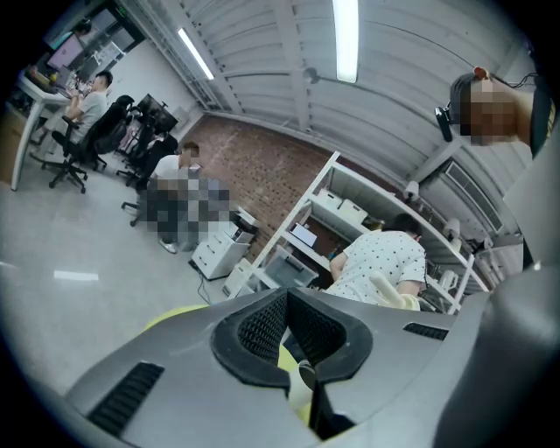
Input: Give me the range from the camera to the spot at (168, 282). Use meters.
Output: 1.0m, roughly.
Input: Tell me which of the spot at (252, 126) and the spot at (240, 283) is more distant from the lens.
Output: The farther one is the spot at (252, 126).
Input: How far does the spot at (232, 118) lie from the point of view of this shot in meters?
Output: I'd estimate 2.8m.
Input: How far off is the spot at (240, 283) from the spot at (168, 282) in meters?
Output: 0.7m or so.
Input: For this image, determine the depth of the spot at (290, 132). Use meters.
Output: Estimated at 2.2m.
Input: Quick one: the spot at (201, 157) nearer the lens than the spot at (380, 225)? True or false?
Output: false
